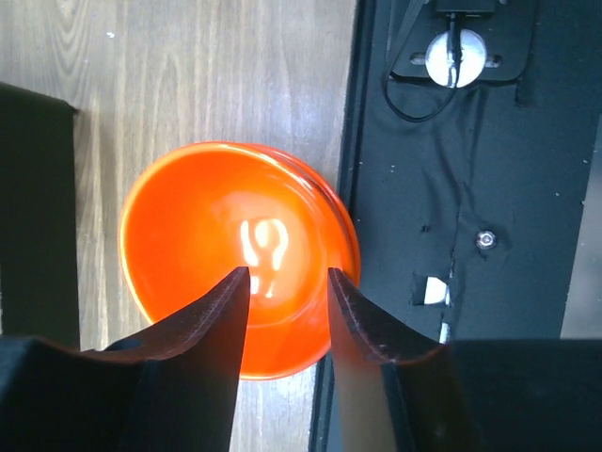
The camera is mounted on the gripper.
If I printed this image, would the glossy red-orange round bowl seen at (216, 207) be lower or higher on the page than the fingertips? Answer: higher
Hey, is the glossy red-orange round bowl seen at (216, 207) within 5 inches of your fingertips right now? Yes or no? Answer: yes
